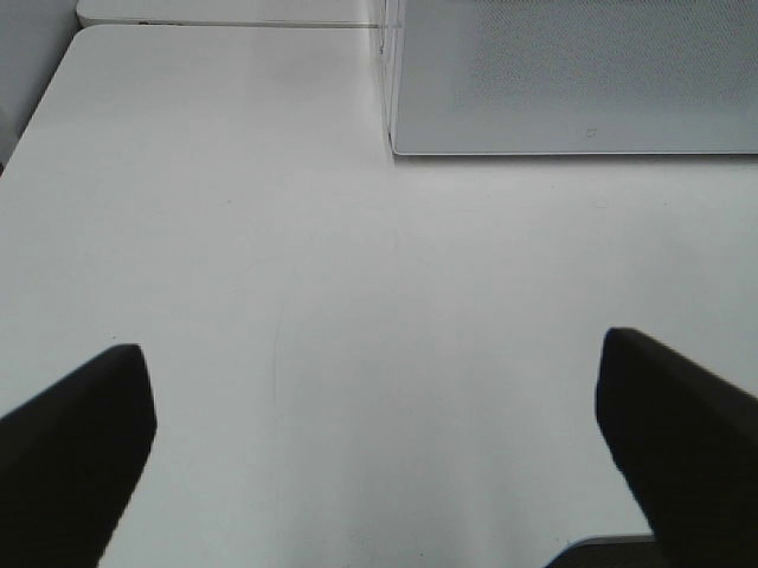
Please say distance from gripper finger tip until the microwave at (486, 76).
approximately 15.8 inches
